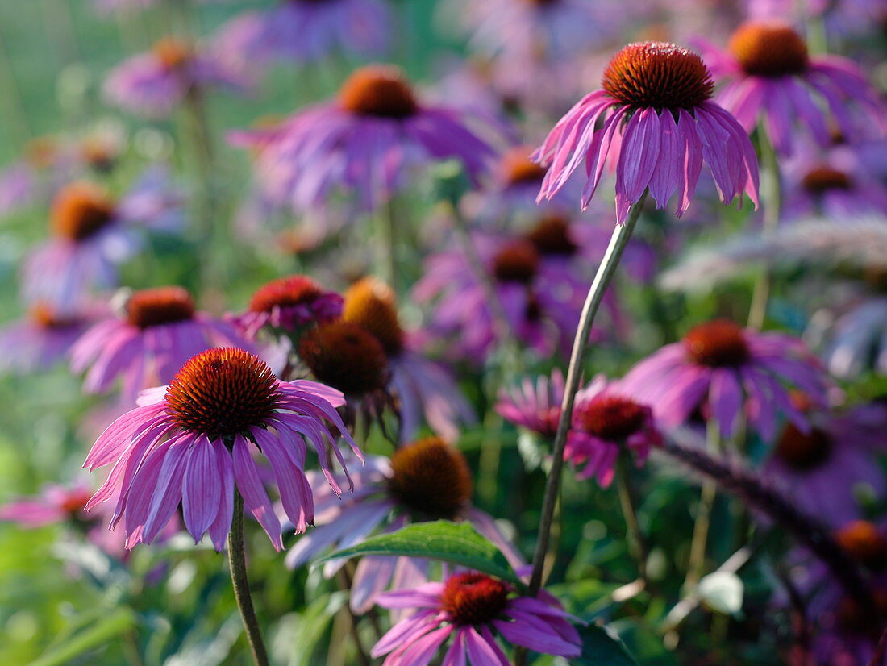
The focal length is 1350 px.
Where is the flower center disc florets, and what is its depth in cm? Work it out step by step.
Position in the image: (657, 77)
Opposite edges: (604, 72), (713, 82)
Span in pixels = sqrt((713 - 604)^2 + (82 - 72)^2) = 109 px
Real span ≈ 3.5 cm
Depth = focal length * real span / span in pixels = 1350 * 3.5 / 109 = 43.3 cm
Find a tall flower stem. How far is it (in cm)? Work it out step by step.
Position in the image: (572, 385)
Opposite edges: (530, 588), (643, 194)
Span in pixels = sqrt((643 - 530)^2 + (588 - 194)^2) = 410 px
Real span ≈ 13.1 cm
Depth = focal length * real span / span in pixels = 1350 * 13.1 / 410 = 43.1 cm
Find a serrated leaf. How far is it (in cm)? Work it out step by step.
Position in the image: (436, 547)
Opposite edges: (316, 559), (504, 556)
Span in pixels = sqrt((504 - 316)^2 + (559 - 556)^2) = 188 px
Real span ≈ 6.0 cm
Depth = focal length * real span / span in pixels = 1350 * 6.0 / 188 = 43.1 cm
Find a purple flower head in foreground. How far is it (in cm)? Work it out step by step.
Position in the image: (216, 449)
Opposite edges: (89, 502), (342, 403)
Span in pixels = sqrt((342 - 89)^2 + (502 - 403)^2) = 272 px
Real span ≈ 8.3 cm
Depth = focal length * real span / span in pixels = 1350 * 8.3 / 272 = 41.2 cm
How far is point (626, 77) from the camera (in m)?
0.430
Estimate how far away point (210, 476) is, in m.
0.401
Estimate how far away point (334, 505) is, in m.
0.493
